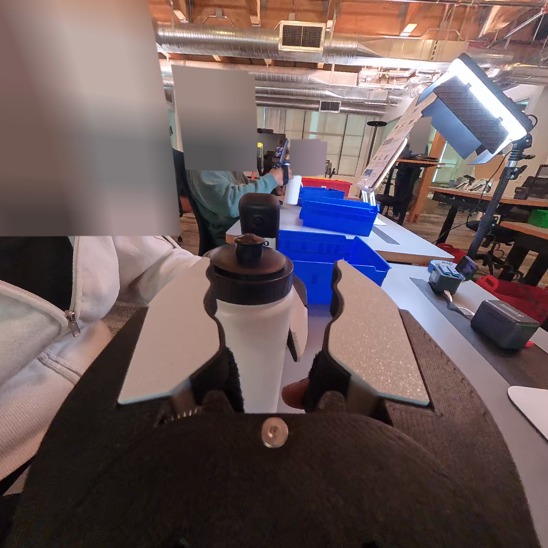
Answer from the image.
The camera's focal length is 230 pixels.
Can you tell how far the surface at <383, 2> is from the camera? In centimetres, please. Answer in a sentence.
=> Seen from the camera, the surface at <383, 2> lies at a depth of 370 centimeters.
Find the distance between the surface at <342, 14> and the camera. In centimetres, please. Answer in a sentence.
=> The camera sees the surface at <342, 14> at a depth of 383 centimeters.
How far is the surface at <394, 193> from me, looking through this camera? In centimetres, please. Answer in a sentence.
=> The picture puts the surface at <394, 193> at a depth of 431 centimeters.
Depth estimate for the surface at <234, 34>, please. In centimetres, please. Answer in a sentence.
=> In camera coordinates, the surface at <234, 34> has a depth of 359 centimeters.
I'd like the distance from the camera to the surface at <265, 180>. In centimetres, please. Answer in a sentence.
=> The distance from the camera to the surface at <265, 180> is 103 centimeters.
